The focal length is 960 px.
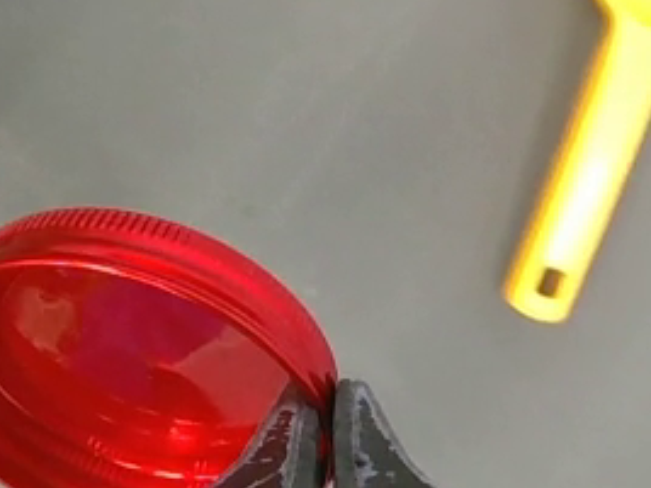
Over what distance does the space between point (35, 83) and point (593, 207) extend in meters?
0.204

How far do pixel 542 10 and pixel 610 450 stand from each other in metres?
0.181

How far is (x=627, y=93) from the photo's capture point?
1.116ft

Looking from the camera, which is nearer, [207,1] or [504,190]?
[207,1]

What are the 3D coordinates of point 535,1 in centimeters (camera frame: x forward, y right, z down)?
(37.1, 8.2, -9.5)

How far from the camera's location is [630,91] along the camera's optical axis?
34.0 centimetres

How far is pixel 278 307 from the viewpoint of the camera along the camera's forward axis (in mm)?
137

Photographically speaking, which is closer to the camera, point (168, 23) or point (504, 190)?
point (168, 23)

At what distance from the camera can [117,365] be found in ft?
0.526

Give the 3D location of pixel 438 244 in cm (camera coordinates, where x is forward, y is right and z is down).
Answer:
(36.8, 4.4, 0.0)

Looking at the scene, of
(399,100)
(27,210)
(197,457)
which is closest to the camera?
(197,457)

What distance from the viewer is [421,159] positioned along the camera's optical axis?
365 millimetres

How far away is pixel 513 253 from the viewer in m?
0.375

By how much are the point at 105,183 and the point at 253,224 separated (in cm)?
5.5

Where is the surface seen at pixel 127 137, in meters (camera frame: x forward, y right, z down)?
(0.341, -0.070, -0.038)

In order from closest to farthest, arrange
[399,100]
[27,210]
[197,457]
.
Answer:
[197,457] → [27,210] → [399,100]

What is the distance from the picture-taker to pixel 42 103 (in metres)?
0.334

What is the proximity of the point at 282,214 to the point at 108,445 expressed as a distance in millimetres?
197

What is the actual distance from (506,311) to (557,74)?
9.6 centimetres

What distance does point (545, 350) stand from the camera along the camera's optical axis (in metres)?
0.381

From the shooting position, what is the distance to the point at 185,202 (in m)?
0.347

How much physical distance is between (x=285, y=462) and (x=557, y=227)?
0.254 metres
